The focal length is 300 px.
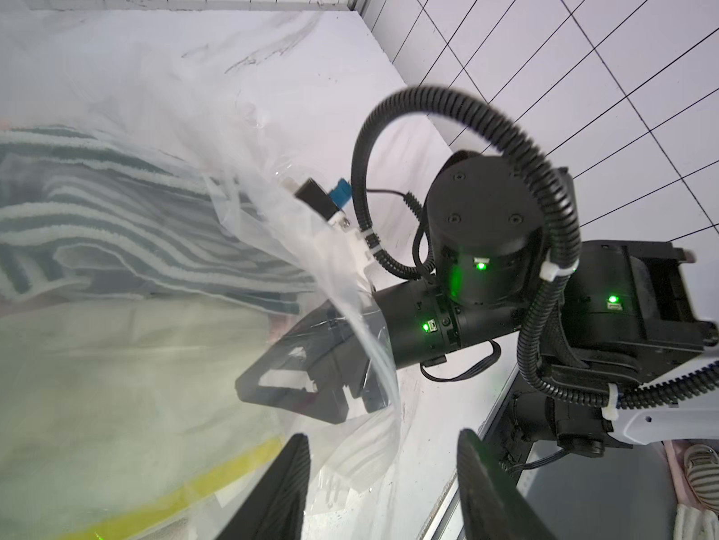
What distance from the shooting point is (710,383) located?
0.468 ft

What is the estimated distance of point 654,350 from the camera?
150mm

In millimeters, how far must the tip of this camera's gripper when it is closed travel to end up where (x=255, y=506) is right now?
39

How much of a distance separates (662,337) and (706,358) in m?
0.026

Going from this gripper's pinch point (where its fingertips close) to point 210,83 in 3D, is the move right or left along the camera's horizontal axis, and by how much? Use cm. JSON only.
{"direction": "left", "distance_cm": 20.1}

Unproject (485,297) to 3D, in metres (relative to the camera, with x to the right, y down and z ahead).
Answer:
(0.066, 0.013, 0.156)

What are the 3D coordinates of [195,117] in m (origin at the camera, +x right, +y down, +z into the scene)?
(-0.203, -0.178, 0.382)

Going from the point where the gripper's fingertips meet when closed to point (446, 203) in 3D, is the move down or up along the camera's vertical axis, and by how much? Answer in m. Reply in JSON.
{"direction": "up", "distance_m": 0.081}

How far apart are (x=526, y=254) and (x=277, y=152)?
1.236 feet

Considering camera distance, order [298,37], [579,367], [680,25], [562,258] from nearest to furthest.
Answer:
[562,258] < [579,367] < [680,25] < [298,37]

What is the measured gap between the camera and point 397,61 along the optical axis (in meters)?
0.650

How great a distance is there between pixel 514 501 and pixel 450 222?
10.0 cm

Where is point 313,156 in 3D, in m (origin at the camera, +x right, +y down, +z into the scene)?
(-0.067, -0.158, 0.451)

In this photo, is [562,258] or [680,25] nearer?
[562,258]

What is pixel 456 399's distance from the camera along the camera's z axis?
0.432m

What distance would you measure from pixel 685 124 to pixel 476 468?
60.0 cm

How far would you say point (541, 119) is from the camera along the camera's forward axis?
1.725ft

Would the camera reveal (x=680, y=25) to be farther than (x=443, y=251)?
Yes

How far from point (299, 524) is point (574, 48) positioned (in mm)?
642

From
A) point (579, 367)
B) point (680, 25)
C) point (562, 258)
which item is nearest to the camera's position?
point (562, 258)

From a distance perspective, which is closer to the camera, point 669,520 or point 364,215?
point 364,215

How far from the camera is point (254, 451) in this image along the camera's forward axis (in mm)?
294

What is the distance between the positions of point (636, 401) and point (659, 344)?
0.036 metres

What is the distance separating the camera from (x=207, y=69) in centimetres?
41.4

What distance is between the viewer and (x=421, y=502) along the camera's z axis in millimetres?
360

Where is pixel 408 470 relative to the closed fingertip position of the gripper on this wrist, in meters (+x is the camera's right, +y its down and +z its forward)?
(0.057, 0.177, 0.270)

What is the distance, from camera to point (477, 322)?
190 mm
